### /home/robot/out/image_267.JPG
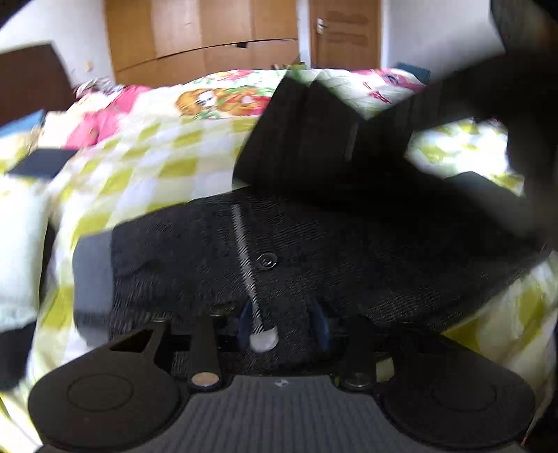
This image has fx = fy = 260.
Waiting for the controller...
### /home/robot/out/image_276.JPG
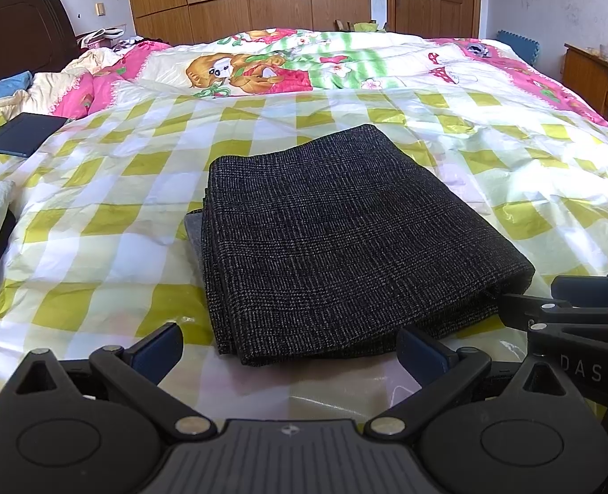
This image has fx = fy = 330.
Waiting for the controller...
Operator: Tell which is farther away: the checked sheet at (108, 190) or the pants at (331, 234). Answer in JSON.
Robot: {"value": "checked sheet"}
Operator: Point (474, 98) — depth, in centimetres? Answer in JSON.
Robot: {"value_cm": 52.3}
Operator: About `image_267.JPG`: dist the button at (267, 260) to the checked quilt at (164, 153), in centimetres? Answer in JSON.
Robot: {"value_cm": 33.8}
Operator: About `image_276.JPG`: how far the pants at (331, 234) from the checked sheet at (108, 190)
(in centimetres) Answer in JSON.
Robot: {"value_cm": 27.9}
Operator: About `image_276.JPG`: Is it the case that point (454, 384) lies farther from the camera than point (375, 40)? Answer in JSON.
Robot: {"value": false}
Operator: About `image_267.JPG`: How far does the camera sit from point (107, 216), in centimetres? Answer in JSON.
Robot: {"value_cm": 27.2}
